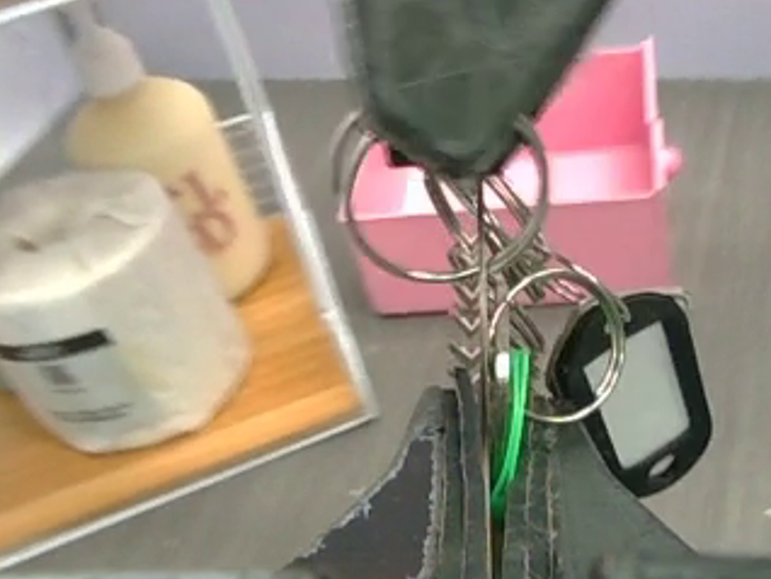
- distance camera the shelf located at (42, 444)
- around 49 centimeters
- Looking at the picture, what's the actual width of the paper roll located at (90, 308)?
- around 11 centimeters
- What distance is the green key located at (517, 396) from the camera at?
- around 12 centimeters
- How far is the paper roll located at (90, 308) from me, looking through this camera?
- around 41 centimeters
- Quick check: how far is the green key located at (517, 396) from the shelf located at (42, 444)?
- around 45 centimeters
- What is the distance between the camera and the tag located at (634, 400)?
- around 15 centimeters
